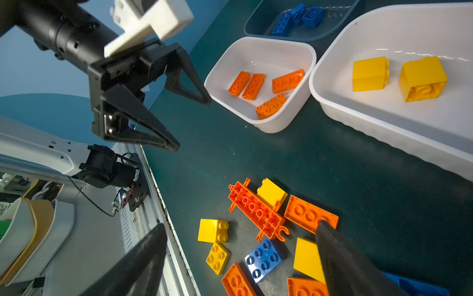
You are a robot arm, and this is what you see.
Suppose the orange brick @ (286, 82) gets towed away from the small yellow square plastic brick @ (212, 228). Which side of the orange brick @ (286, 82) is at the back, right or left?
left
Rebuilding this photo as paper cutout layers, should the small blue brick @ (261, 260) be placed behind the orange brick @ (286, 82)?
no
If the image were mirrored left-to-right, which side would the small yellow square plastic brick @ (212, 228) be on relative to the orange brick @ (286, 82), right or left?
right
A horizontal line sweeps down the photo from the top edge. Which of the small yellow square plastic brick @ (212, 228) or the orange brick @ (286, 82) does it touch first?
the orange brick
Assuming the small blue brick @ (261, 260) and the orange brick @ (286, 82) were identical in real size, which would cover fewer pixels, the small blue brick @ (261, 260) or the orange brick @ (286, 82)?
the orange brick
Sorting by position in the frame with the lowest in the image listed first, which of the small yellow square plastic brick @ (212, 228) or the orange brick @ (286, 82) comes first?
the small yellow square plastic brick
